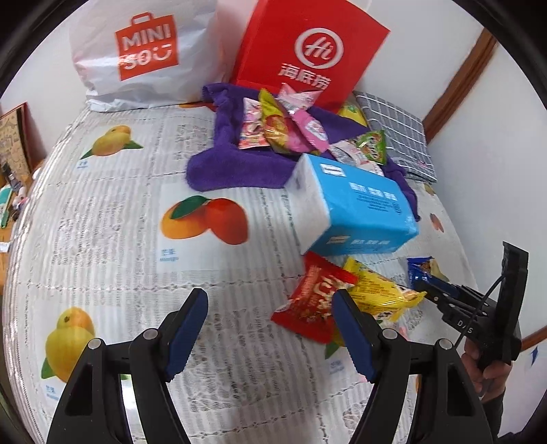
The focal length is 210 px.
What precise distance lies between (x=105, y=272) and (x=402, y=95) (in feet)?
2.62

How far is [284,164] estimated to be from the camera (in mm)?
213

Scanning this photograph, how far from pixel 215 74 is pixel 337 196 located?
0.28m

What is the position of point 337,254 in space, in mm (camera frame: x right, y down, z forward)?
(72, 19, 216)

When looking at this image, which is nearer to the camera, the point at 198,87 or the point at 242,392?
the point at 242,392

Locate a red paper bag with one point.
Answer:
(308, 48)

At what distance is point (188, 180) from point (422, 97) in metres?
0.78

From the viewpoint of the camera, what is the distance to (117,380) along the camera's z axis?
0.05 meters

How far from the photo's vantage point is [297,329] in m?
0.16

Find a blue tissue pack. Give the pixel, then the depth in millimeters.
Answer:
[352,205], 178 millimeters

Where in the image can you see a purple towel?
[236,167]

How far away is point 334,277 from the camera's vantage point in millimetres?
175

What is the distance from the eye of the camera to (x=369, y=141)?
1.084ft

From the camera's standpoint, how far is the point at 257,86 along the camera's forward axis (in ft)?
0.99

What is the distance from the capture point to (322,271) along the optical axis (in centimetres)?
17.5

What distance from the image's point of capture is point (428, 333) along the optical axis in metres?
0.21

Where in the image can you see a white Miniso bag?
(144, 55)

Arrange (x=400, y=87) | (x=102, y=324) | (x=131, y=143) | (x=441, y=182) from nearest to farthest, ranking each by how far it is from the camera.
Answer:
1. (x=102, y=324)
2. (x=131, y=143)
3. (x=400, y=87)
4. (x=441, y=182)

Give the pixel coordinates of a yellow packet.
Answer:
[379,290]

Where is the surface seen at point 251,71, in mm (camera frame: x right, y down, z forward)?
(-31, -279, 272)

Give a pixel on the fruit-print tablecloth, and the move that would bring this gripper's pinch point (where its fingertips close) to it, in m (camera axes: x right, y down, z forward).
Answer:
(137,239), offset (-0.113, -0.033, 0.024)

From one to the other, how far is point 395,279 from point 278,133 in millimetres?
239

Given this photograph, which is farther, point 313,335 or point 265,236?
point 265,236
